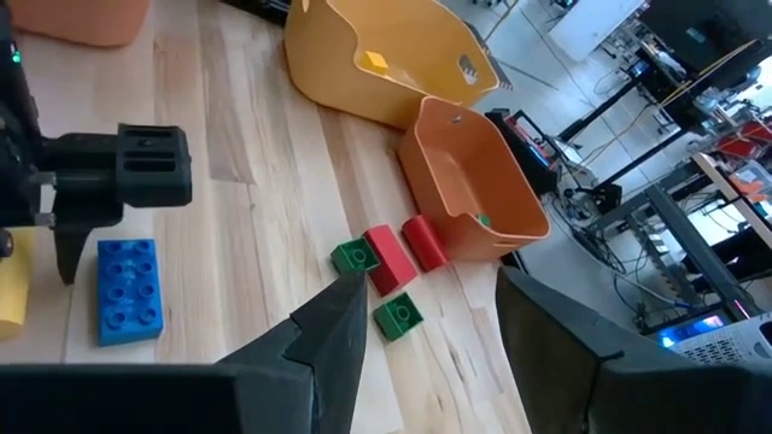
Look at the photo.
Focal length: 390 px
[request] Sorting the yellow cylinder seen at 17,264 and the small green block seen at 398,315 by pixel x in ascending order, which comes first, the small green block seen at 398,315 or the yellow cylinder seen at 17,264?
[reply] The yellow cylinder.
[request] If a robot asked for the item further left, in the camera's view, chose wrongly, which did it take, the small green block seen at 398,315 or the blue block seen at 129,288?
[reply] The small green block.
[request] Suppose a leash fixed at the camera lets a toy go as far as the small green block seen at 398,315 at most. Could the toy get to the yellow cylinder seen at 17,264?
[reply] Yes.
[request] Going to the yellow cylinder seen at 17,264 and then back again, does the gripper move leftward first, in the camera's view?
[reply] Yes.
